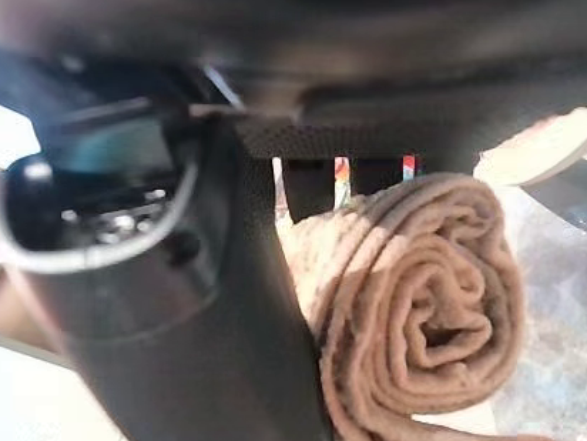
<question>How far is point (22,53) from where the picture was taken? Tell me briefly.</question>
<answer>Along the camera's viewing axis, point (22,53) is 55 mm out.</answer>
<question>the depth at point (385,200)? Tell me briefly.</question>
<answer>In this image, the depth of point (385,200) is roughly 80 mm.</answer>
<question>please estimate depth for point (284,271)
Tell me briefly.</question>
<answer>From the lens, point (284,271) is about 73 mm away.</answer>
<question>Can you see whether point (399,64) or point (455,371) is farther from the camera? Tell me briefly.</question>
<answer>When point (399,64) and point (455,371) are compared by camera distance, the farther is point (455,371).</answer>
<question>Can you tell how far point (222,313) is from the camera? Tell me briefly.</question>
<answer>Point (222,313) sits 63 mm from the camera.</answer>
<question>Need depth of point (554,411) from the camera. Tell me briefly.</question>
<answer>Relative to the camera, point (554,411) sits at a depth of 613 mm.</answer>
